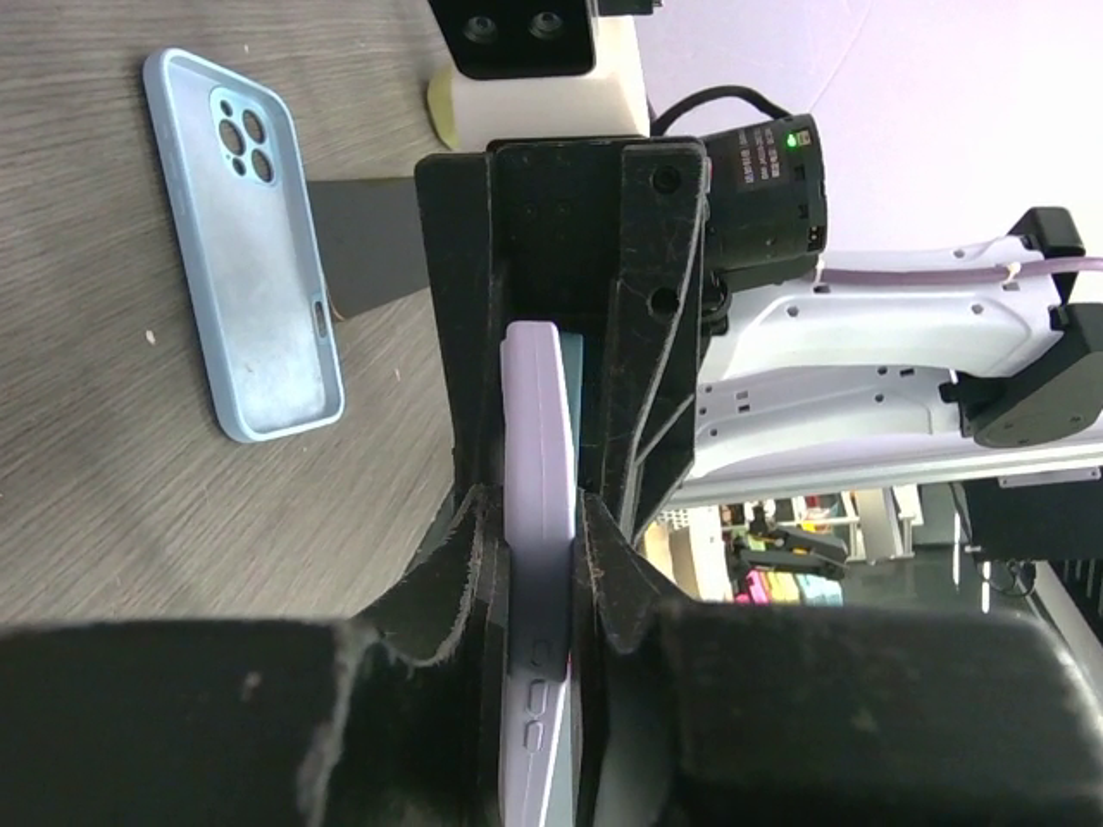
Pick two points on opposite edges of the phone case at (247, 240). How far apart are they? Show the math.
True size ≈ 16.7 cm
Edge pixels: (209, 63), (290, 433)
Size in pixels = √((290 − 209)² + (433 − 63)²) = 379 px
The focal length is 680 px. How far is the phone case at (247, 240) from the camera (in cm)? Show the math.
Distance from the camera = focal length × true size ÷ size in pixels = 680 × 16.7 ÷ 379 = 30.0 cm
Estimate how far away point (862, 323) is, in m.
0.338
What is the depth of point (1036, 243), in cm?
35.0
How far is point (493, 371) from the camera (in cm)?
18.3
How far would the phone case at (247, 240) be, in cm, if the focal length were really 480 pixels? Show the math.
Distance from the camera = focal length × true size ÷ size in pixels = 480 × 16.7 ÷ 379 = 21.2 cm
